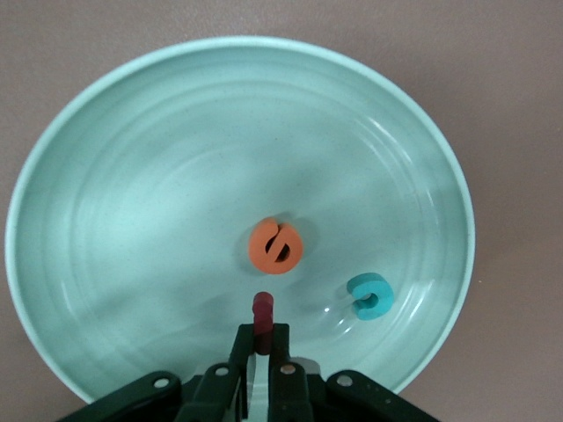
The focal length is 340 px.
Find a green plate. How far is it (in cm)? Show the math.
Position in the image: (131, 175)
Opposite edges: (6, 223), (472, 210)
Size in the image = √((472 − 6)² + (223 − 210)²) = 466 px
Physical size ≈ 18.5 cm
Distance = focal length × physical size ÷ size in the image = 340 × 18.5 ÷ 466 = 13.5 cm
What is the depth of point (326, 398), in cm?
10.8
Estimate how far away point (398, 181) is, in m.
0.155
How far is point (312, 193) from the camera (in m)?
0.158
